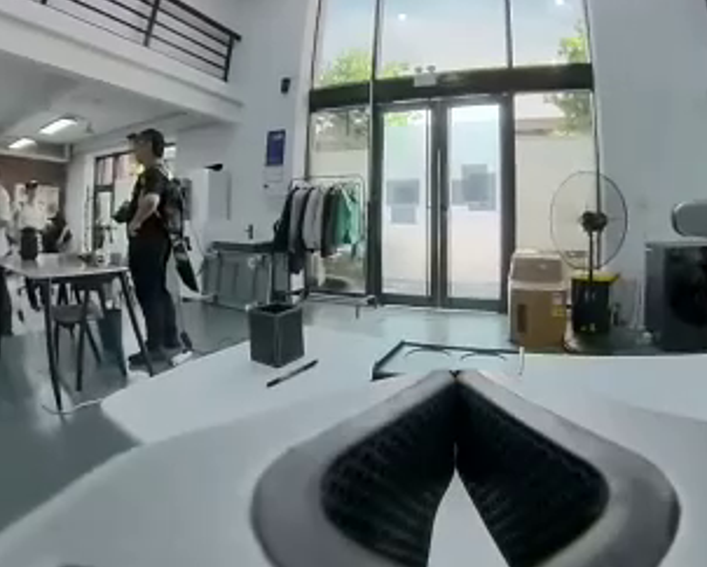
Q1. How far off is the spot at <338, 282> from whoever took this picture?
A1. roughly 4.68 m

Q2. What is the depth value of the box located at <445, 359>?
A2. roughly 0.64 m

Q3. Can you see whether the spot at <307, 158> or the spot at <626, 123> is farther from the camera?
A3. the spot at <307, 158>

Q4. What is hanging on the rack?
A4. Several clothes are hanging on the rack.

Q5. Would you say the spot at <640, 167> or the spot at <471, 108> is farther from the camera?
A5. the spot at <471, 108>

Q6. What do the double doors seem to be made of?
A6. They seem to be made of glass with dark frames.

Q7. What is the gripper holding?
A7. Nothing

